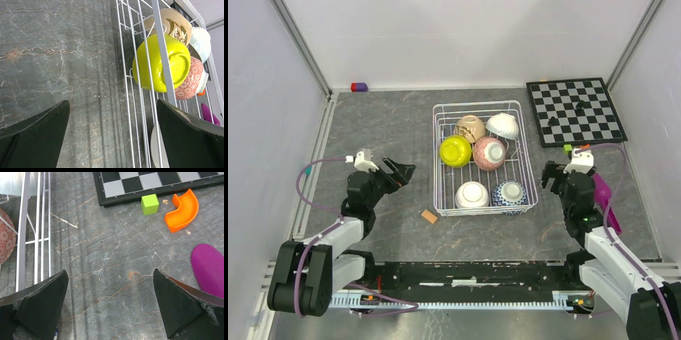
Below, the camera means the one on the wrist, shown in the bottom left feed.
Question: Which is further into the scene, point 184,297 or the purple scoop seen at 223,273?
Answer: The purple scoop seen at 223,273

Question: Which is further into the scene, point 8,311 or point 118,308?
Answer: Point 118,308

Question: Depth to point 106,265, please.
Answer: ~10.1 in

Question: camera to point 138,302 distance pls
Answer: ~9.1 in

